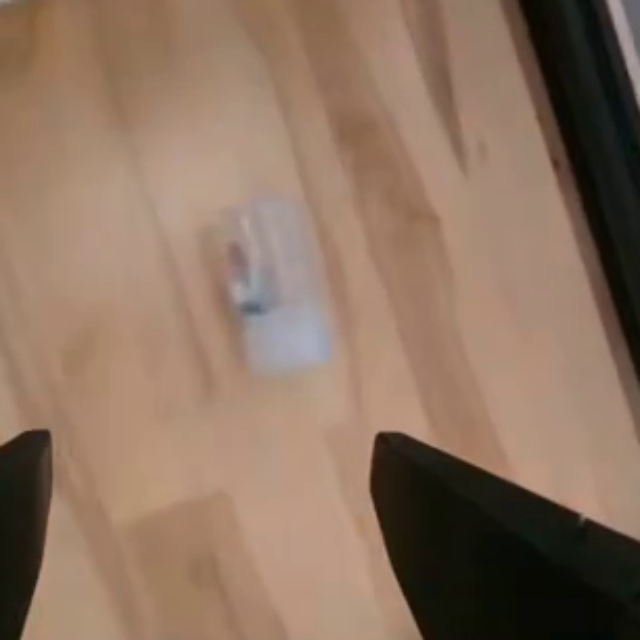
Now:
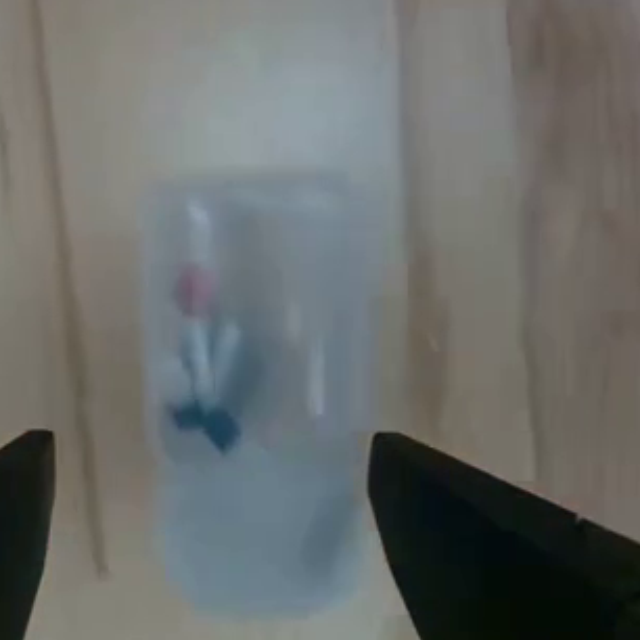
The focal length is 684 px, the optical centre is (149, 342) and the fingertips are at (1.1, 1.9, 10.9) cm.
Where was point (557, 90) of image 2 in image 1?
[354, 147]
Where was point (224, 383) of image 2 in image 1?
[259, 291]
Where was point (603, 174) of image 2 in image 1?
[381, 177]
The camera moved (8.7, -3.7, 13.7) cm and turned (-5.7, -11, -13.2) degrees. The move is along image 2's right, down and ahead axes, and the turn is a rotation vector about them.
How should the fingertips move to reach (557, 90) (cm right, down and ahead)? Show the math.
In image 1: (354, 147)
Lens distortion: small, but there's too little parallax to triangulate reliably
Depth by eye ≈ 11.5 cm
Right of the camera = (x − centre x) × depth / focal length = (557 − 149) × 11.5 / 684 = 6.9 cm
Down from the camera = (y − centre y) × depth / focal length = (90 − 342) × 11.5 / 684 = -4.2 cm
From the fingertips = (right, down, depth) − fingertips = (6.9, -4.2, 11.5) − (1.1, 1.9, 10.9) = (5.8, -6.1, 0.6) cm
Would closing now pinch that exact spot? no
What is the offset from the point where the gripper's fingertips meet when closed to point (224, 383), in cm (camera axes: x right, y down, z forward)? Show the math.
In image 1: (259, 291)
Lens distortion: small
Corrected for the turn = (259, 291) rotated by (5.7, 11, 13.2) degrees = (418, 262)
Shift in x = 418 − 224 = 194 px
Pixels from centre = 418 − 149 = 269 px
Depth = (focal length × move right − pixels from centre × move ahead) / shift = (684 × 8.7 − 269 × 13.7) / 194 = (5950.8 − 3685.3) / 194 = 2265.5 / 194 = 11.7 cm
Right of the camera = (x − centre x) × depth / focal length = (224 − 149) × 11.7 / 684 = 1.3 cm
Down from the camera = (y − centre y) × depth / focal length = (383 − 342) × 11.7 / 684 = 0.7 cm
From the fingertips = (right, down, depth) − fingertips = (1.3, 0.7, 11.7) − (1.1, 1.9, 10.9) = (0.2, -1.2, 0.8) cm
Would closing now pinch that exact spot? maybe
